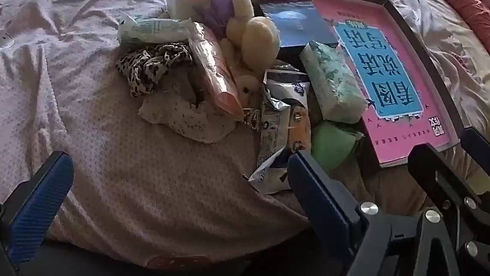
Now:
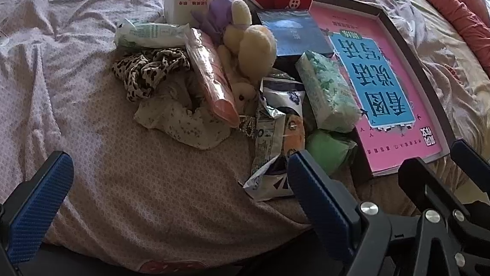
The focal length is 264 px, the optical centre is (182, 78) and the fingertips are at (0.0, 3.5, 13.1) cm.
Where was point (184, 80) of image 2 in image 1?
[187, 74]
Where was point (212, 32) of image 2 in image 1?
[214, 25]
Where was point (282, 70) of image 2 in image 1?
[286, 61]
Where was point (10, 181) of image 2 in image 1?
[18, 180]
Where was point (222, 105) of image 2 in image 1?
[225, 98]
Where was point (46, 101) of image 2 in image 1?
[52, 100]
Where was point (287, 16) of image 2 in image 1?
[290, 7]
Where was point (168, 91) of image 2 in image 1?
[172, 86]
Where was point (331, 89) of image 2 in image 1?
[336, 79]
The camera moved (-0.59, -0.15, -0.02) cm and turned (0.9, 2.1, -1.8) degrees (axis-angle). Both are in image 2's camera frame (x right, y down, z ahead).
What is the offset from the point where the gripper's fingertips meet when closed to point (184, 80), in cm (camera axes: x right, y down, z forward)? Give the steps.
Match in image 1: (187, 74)
Lens distortion: small
With the camera's turn undone = (187, 74) rotated by (-0.9, -2.1, 1.8) degrees = (177, 78)
Parallax in x = 177 - 184 = -7 px, too small to triangulate
Depth by eye ~ 24.7 cm
Right of the camera = (x - centre x) * depth / focal length = (184 - 182) * 24.7 / 264 = 0.2 cm
Down from the camera = (y - centre y) * depth / focal length = (80 - 78) * 24.7 / 264 = 0.2 cm
From the fingertips = (right, down, depth) - fingertips = (0.2, 0.2, 24.7) - (0.0, 3.5, 13.1) = (0.2, -3.3, 11.6) cm
Between the fingers? no
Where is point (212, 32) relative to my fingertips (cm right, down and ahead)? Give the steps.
Match in image 1: (214, 25)
Lens distortion: small
With the camera's turn undone = (214, 25) rotated by (-0.9, -2.1, 1.8) degrees = (206, 30)
Parallax in x = 206 - 212 = -6 px, too small to triangulate
Depth by eye ~ 27.1 cm
Right of the camera = (x - centre x) * depth / focal length = (212 - 182) * 27.1 / 264 = 3.1 cm
Down from the camera = (y - centre y) * depth / focal length = (32 - 78) * 27.1 / 264 = -4.7 cm
From the fingertips = (right, down, depth) - fingertips = (3.1, -4.7, 27.1) - (0.0, 3.5, 13.1) = (3.1, -8.2, 14.0) cm
Between the fingers? no
